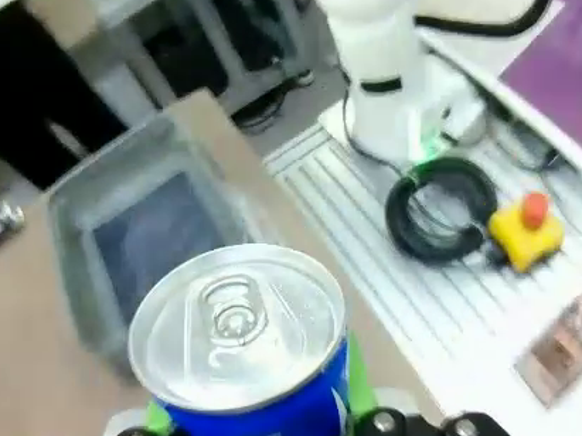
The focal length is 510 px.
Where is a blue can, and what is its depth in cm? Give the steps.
Location: (238, 337)
Opposite edges: (189, 431), (346, 338)
Size in pixels = √((346 - 189)² + (431 - 338)²) = 182 px
Physical size ≈ 4.1 cm
Depth = focal length · physical size / size in pixels = 510 · 4.1 / 182 = 11.5 cm
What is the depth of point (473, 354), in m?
0.585
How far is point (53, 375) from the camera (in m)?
0.628
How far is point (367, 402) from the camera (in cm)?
11.6
